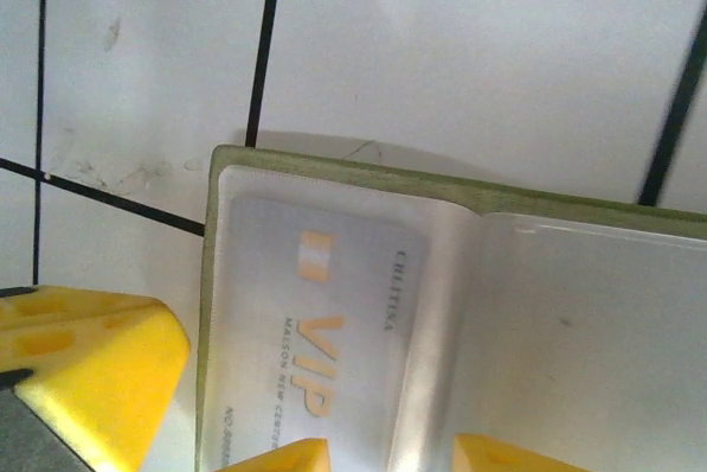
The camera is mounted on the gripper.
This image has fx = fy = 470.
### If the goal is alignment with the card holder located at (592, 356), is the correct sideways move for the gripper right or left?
Right

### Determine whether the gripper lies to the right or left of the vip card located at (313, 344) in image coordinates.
Right

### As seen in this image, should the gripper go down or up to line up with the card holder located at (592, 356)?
Up

